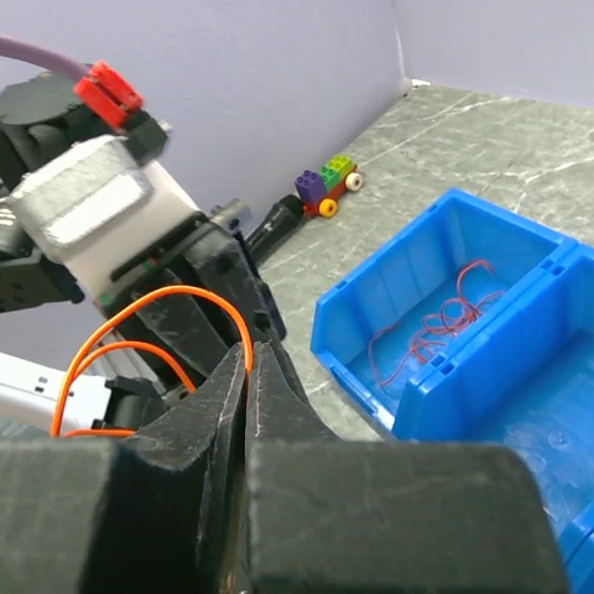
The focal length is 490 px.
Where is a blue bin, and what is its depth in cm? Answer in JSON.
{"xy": [404, 284], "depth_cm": 56.3}
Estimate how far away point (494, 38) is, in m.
0.736
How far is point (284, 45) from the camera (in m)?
0.764
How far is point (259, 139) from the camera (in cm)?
81.2
